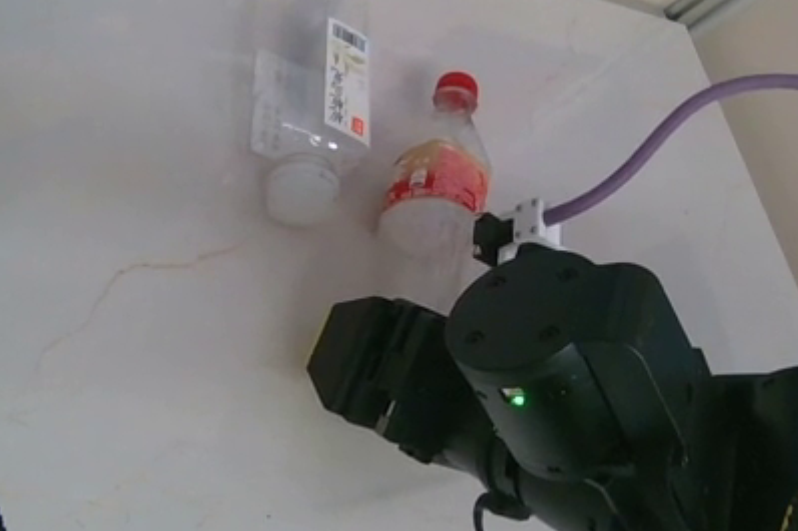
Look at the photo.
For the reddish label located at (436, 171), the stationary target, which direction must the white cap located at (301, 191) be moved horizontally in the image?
right

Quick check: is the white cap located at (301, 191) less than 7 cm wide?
yes

